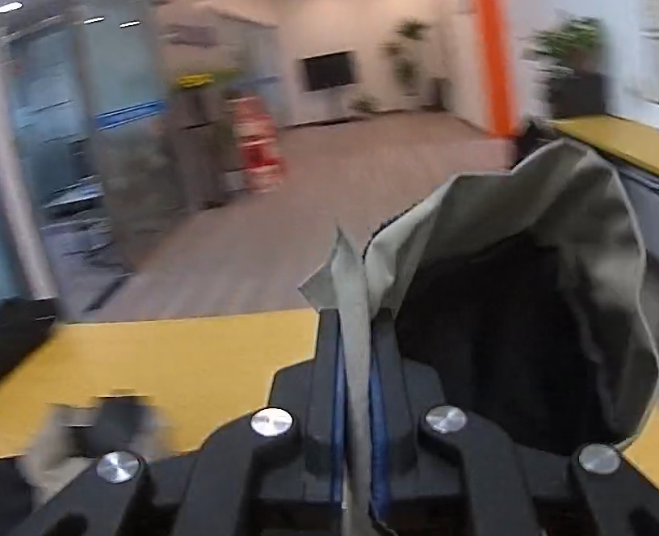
Question: Which lies at a shorter distance from the camera: the spot at (380, 86) or the spot at (237, 280)? Answer in a sentence.
Answer: The spot at (237, 280) is in front.

Question: distance from the spot at (28, 99) to the spot at (291, 40)? Tell me briefly.
Answer: Somewhere around 4.14 m.

Question: From the camera, how far is the spot at (291, 40)? Tell me briefly.
Answer: Somewhere near 5.89 m.

Question: what is distance of the spot at (28, 99) to the camera
Tell me briefly.
Answer: About 2.50 m from the camera.

Question: The spot at (248, 342) is how far from the camera? Tell me briefly.
Answer: Somewhere near 0.85 m.

Question: For this image, determine the depth of the spot at (320, 1). Tell me briefly.
Answer: Looks like 5.73 m.

